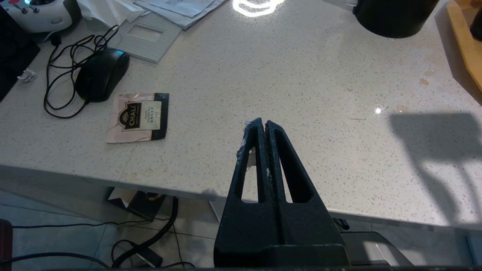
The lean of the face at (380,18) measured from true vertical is 6 degrees.
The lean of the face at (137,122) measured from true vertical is 81 degrees.
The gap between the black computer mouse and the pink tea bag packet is 0.4 inches.
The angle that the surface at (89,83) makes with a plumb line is 71 degrees.
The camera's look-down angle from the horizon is 61 degrees.
